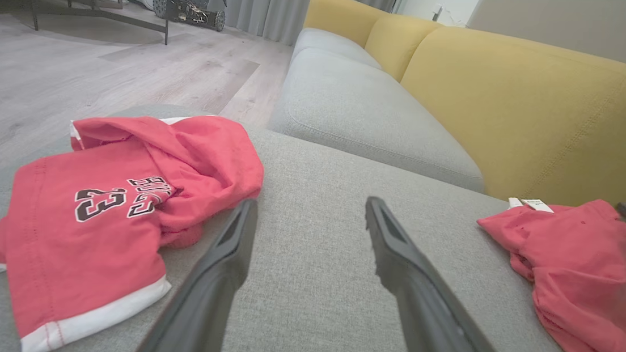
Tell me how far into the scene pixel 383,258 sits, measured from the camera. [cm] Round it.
8 cm.

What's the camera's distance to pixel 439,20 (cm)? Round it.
202 cm.

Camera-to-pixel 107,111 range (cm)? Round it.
103 cm.

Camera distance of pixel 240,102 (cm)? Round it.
148 cm.

